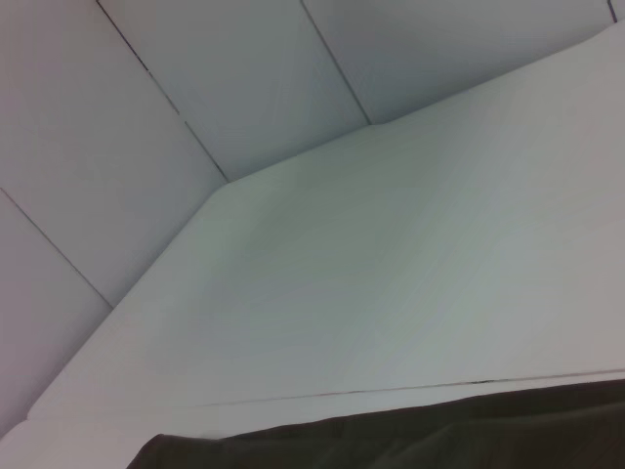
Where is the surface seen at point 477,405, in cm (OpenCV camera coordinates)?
(10.8, 11.4, 40.4)

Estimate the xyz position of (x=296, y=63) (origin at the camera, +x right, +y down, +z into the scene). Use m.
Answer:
(-0.037, -0.295, 1.004)

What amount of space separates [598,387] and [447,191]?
34.7cm

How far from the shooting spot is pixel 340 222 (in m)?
0.773

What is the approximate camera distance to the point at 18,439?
2.633 ft

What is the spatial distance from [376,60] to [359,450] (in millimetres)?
674

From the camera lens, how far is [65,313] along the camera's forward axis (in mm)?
971

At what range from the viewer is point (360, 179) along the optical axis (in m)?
0.853

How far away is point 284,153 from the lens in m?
1.145

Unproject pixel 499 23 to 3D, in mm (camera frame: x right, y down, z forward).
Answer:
(252, -297, 831)

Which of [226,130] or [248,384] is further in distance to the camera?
[226,130]

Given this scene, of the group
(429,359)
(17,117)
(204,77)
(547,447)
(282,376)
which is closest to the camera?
(547,447)

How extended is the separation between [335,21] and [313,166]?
23.7 cm

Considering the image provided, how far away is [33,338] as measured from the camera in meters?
0.924

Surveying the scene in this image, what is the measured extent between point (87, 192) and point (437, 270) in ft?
2.308

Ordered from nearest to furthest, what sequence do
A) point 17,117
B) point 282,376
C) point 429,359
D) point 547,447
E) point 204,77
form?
point 547,447, point 429,359, point 282,376, point 17,117, point 204,77

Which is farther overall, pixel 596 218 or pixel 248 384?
pixel 248 384

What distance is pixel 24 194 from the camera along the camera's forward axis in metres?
0.946

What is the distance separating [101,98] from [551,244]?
33.88 inches

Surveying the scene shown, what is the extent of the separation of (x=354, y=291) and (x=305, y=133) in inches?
21.48

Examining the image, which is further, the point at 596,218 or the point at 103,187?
the point at 103,187

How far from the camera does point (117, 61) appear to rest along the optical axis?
1108 mm

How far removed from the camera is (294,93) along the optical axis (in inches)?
41.17
